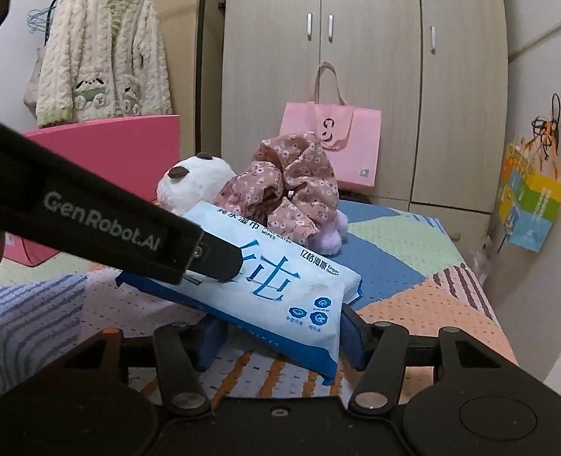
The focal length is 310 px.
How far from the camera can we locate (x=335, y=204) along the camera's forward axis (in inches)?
9.28

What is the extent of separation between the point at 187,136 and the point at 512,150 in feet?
3.932

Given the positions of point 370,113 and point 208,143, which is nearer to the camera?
point 370,113

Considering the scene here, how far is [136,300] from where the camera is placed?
0.586 feet

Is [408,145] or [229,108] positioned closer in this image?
[408,145]

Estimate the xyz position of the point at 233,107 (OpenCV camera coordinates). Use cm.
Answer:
(-16.5, -43.2, 104.6)

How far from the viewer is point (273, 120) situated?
1.034 metres

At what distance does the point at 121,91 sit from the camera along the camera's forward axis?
944 mm

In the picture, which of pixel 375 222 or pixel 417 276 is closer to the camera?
pixel 417 276

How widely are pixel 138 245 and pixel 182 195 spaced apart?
0.201 metres

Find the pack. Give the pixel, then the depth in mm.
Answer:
(284, 285), 135 mm

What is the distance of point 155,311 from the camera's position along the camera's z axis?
16.9 centimetres

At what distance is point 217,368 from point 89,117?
1033 millimetres

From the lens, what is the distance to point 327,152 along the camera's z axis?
0.908 m

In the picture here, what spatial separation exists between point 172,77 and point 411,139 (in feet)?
3.230

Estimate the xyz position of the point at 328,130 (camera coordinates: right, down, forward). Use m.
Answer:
(0.146, -0.301, 0.913)

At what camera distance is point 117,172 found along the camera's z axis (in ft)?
0.993

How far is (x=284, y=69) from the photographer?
0.967m
